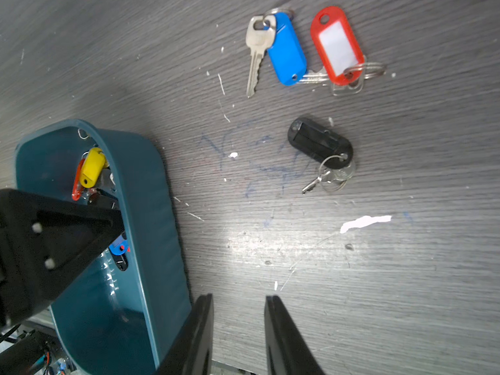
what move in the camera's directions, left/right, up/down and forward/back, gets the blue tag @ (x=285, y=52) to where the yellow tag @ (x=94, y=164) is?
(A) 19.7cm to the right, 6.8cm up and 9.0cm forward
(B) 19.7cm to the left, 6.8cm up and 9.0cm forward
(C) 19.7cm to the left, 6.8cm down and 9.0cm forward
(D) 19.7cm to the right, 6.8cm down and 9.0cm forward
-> (C)
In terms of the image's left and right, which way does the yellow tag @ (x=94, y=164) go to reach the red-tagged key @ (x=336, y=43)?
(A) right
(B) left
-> (A)
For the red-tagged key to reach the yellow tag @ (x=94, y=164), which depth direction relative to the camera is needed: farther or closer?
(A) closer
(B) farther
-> (B)
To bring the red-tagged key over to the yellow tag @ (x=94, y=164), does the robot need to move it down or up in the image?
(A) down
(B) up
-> (A)
